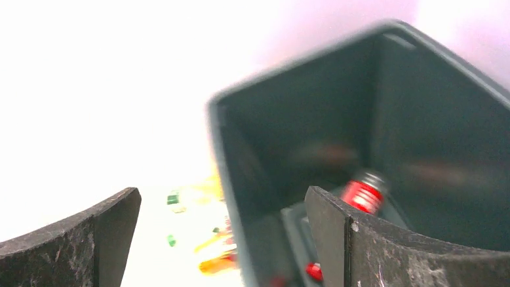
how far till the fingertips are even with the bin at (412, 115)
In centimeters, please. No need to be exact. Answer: 20
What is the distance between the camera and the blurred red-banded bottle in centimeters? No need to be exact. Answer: 52
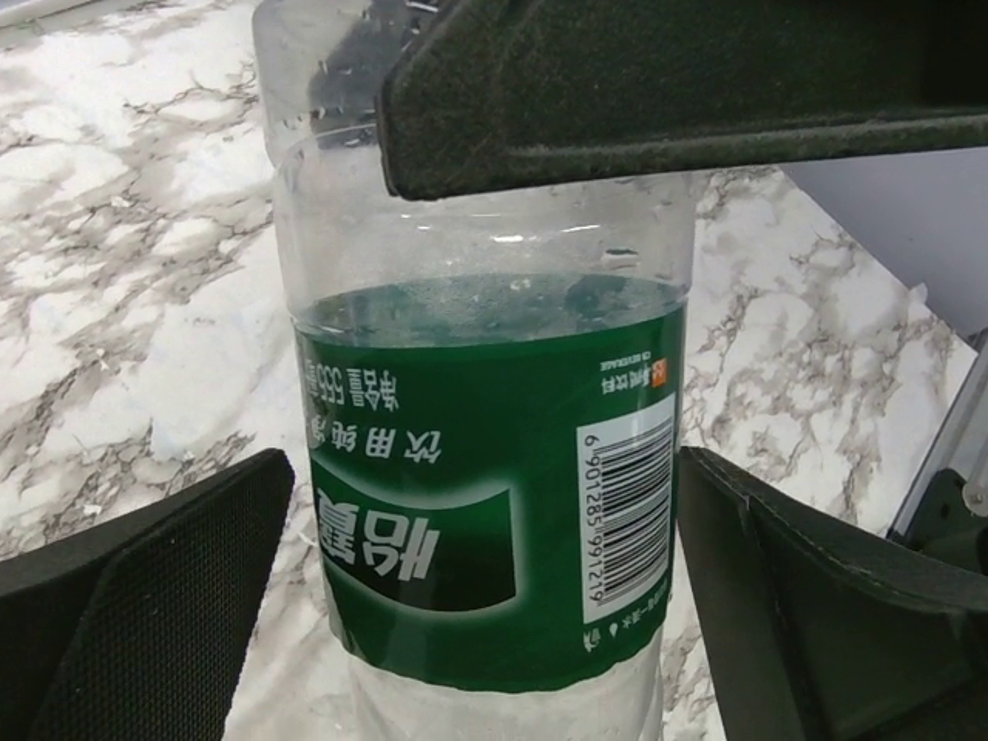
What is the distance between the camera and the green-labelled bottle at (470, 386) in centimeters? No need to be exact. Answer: 9
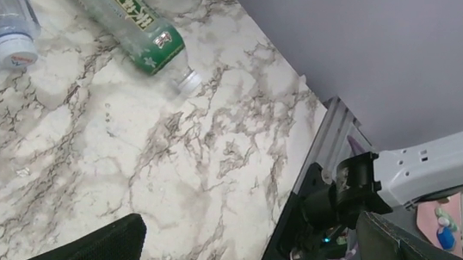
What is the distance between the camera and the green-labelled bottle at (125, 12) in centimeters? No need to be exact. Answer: 42
